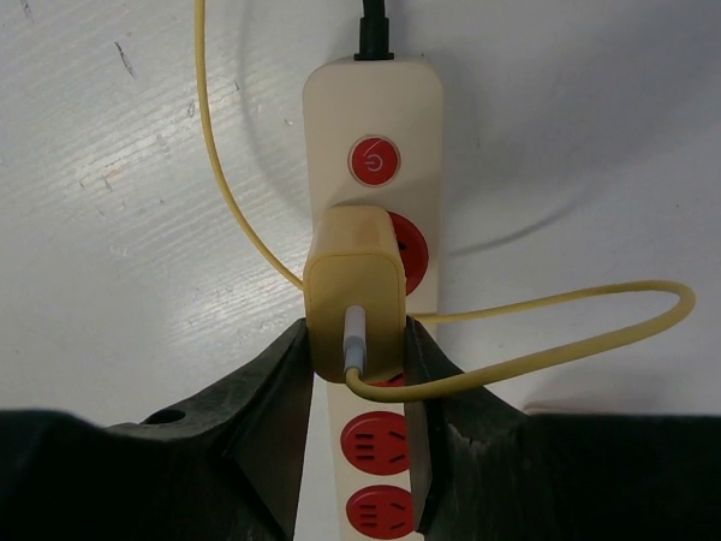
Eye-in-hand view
the round switch at (373, 162) depth from viewpoint - 156 mm
deeper object, the point at (267, 406) vs the yellow plug at (357, 268) - the yellow plug at (357, 268)
the point at (502, 221) farther than the point at (374, 34) by - 40 mm
farther from viewpoint the point at (543, 110) vs the point at (333, 495) - the point at (543, 110)
the point at (228, 274) range from camera - 211 mm
